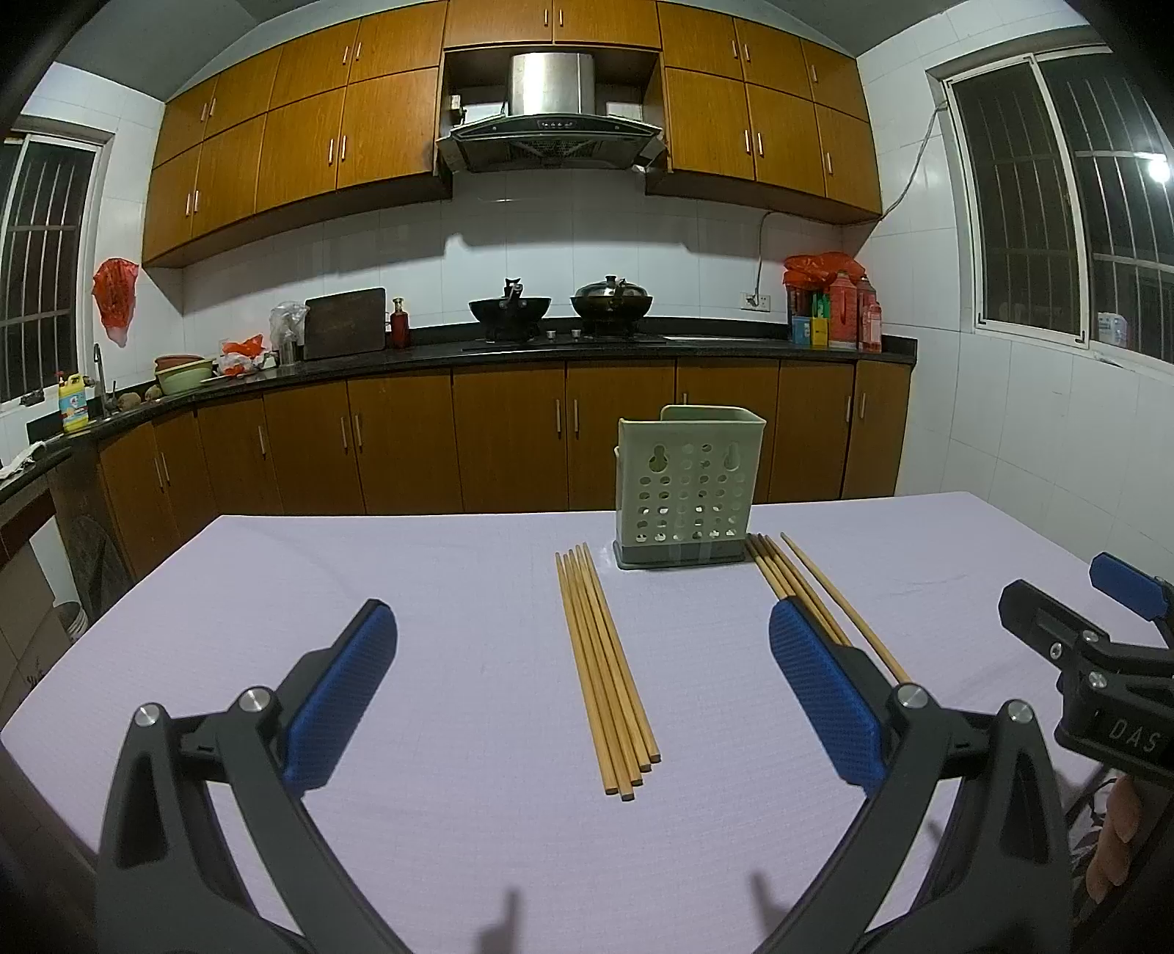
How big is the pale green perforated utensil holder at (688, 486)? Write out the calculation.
True span ~ 15.8 cm
Edge pixels: (686, 565), (691, 405)
Apparent span = sqrt((691 - 686)**2 + (565 - 405)**2) = 160 px
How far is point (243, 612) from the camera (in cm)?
32.8
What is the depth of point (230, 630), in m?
0.299
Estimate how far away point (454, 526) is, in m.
0.515
